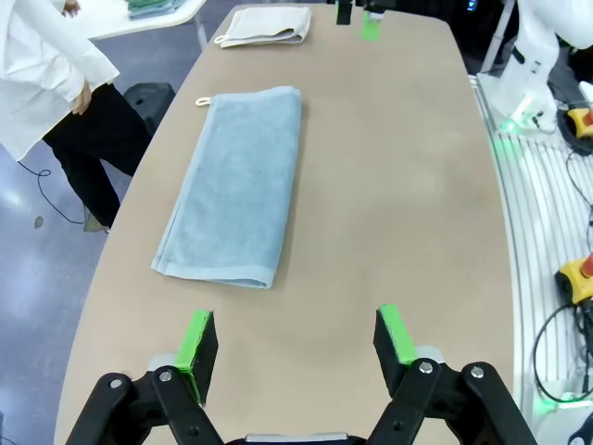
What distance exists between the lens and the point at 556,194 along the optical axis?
630 millimetres

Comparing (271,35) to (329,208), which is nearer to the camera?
(329,208)

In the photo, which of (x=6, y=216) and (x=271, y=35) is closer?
(x=271, y=35)

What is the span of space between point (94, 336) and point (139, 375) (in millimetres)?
93

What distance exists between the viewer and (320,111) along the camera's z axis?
56.4 cm

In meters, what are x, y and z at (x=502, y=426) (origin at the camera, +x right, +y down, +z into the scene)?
(0.055, 0.053, 0.066)

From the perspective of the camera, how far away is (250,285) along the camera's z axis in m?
0.420

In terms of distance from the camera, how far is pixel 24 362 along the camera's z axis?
1.186 meters

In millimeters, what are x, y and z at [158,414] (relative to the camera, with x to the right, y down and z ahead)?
(-44, 60, 90)

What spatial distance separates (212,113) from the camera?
57.2 cm

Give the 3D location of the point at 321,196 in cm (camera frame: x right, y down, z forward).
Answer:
(3.6, -4.6, 48.0)

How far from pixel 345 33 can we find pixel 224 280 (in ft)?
2.051

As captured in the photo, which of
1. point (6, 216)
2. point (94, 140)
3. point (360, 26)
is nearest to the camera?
point (360, 26)

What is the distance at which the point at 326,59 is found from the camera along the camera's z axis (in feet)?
2.104

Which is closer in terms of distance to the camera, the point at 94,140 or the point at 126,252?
the point at 126,252

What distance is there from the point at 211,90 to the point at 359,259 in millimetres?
438

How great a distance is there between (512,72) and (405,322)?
2.272ft

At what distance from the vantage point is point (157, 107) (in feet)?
4.237

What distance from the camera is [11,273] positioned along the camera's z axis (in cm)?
141.5

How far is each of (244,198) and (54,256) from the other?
61.51 inches

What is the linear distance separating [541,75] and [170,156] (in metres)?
0.829

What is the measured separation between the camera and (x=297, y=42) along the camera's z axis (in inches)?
26.53

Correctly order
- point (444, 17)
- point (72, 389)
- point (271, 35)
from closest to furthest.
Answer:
point (72, 389) → point (271, 35) → point (444, 17)
